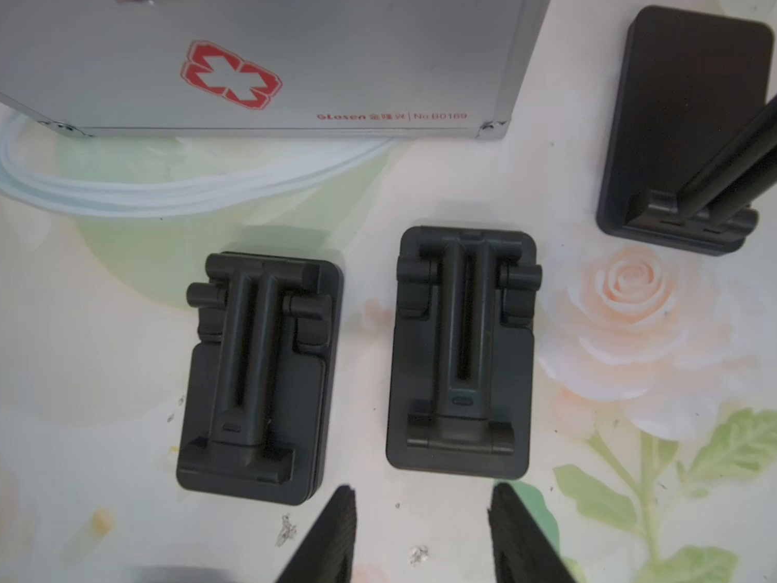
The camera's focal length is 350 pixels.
Q1. Need to align with the silver first-aid case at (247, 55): what's my horizontal and vertical correction? No need to be exact. Don't use digits.
A1. left: seven centimetres, then up: eleven centimetres

Q2. From the tips of the fingers, how far is it to the small red cross emblem? No need to be exact. Don't use digits.
A2. sixteen centimetres

Q3. In the approach direction, what's the distance between the fingertips and the silver first-aid case? No need to be exact. Don't use digits.
A3. nine centimetres

